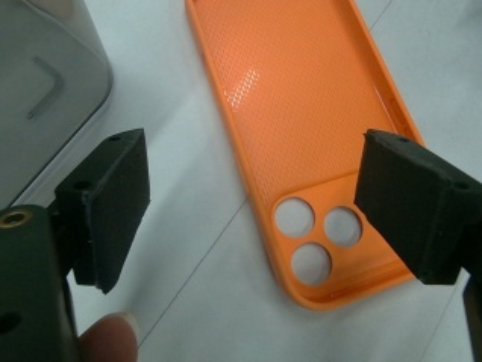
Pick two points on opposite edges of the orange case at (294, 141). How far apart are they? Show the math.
Physical span: about 7.8 cm
Edges: (236, 161), (403, 105)
Span in the image = sqrt((403 - 236)^2 + (161 - 105)^2) = 176 px
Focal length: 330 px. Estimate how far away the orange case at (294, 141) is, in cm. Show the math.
Distance from the camera = focal length * physical span / span in the image = 330 * 7.8 / 176 = 14.6 cm
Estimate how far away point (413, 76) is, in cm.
15.8
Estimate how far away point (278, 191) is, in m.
0.135
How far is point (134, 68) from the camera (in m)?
0.145
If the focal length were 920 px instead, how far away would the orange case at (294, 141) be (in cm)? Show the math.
Distance from the camera = focal length * physical span / span in the image = 920 * 7.8 / 176 = 40.8 cm
